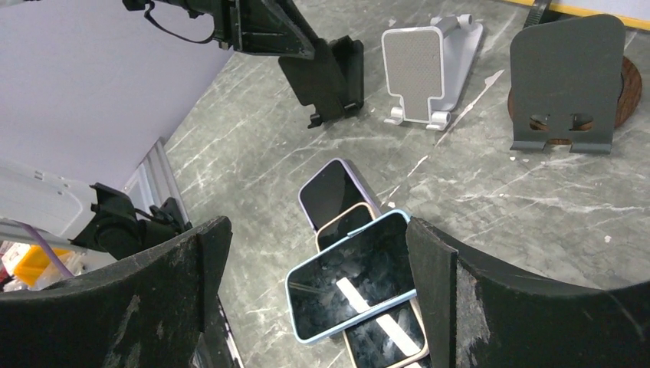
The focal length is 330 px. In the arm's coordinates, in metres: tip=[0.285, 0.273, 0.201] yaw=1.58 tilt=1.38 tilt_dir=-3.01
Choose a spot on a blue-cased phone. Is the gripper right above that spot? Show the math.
Blue-cased phone: pixel (349, 286)
Going straight down, the gripper lands at: (445, 286)
Gap right in the picture ≈ -0.075 m
Gap up in the picture ≈ 0.002 m
Picture right, in the arm's axes = (cos(yaw), sin(yaw)) = (cos(1.58), sin(1.58)) = (-0.009, 1.000)
Picture up, in the arm's axes = (-sin(yaw), cos(yaw)) = (-1.000, -0.009)
Move = gap right × picture right + gap up × picture up = -0.075 × (-0.009, 1.000) + 0.002 × (-1.000, -0.009) = (-0.001, -0.075) m
Goal = tip + move = (0.285, 0.273) + (-0.001, -0.075) = (0.284, 0.198) m
Length of the move = √((-0.001)² + (-0.075)²) = 0.075 m
Lined up (within 0.02 m)? 0.075 ≥ 0.02, so no
